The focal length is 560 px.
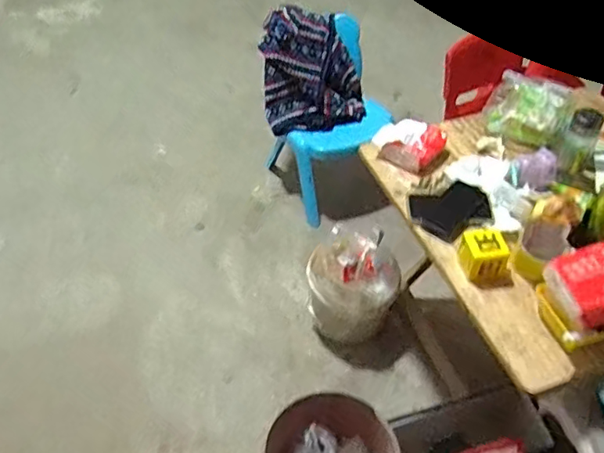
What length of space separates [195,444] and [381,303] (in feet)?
1.930

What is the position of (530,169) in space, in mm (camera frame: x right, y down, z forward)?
(470, -117, 1147)

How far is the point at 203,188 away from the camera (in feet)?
6.572

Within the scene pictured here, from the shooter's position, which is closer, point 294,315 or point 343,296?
point 343,296

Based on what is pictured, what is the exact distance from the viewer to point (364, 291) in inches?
55.02

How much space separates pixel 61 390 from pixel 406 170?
1063 millimetres

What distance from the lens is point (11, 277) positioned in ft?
5.686

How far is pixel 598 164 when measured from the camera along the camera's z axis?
119.9cm

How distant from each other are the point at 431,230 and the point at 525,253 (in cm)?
18.2

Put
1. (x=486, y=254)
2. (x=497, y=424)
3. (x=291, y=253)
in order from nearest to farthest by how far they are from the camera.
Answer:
(x=486, y=254), (x=497, y=424), (x=291, y=253)

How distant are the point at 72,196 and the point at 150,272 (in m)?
0.469

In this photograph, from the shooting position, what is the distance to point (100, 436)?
1.395m

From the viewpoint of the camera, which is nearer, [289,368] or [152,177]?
[289,368]

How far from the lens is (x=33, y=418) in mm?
1420

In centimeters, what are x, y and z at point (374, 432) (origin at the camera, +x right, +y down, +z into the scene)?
(15.4, 43.7, 117.8)

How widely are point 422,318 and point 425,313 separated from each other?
27 mm

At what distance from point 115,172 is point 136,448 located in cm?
106.7

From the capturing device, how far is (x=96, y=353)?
1.540 metres

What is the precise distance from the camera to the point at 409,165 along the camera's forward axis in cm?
123.7

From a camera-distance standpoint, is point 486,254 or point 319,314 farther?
point 319,314

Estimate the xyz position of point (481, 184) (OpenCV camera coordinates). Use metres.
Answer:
(0.393, -0.092, 1.221)

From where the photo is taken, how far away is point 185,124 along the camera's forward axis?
2237 mm

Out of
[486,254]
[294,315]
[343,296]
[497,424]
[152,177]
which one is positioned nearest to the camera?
[486,254]
